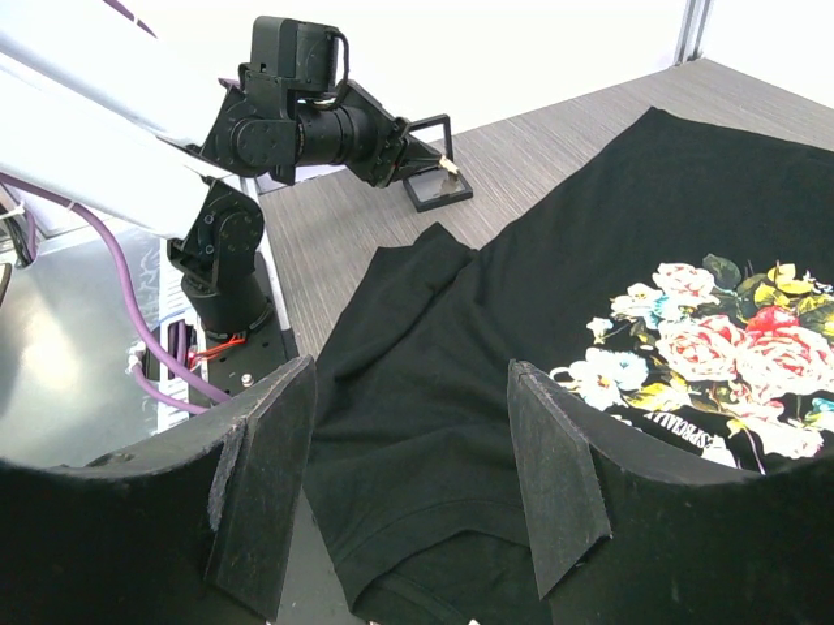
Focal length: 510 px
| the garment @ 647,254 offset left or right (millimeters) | 220 to the right |
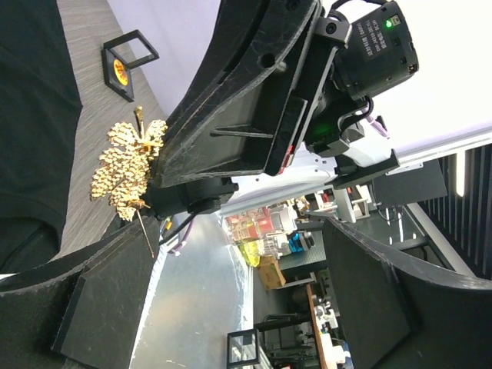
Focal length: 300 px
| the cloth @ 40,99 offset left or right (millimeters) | 227 to the left |
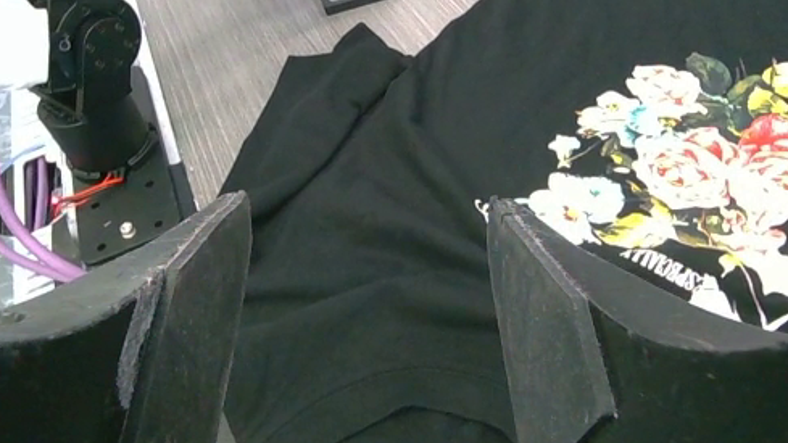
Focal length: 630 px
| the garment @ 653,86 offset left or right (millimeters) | 206 to the right |
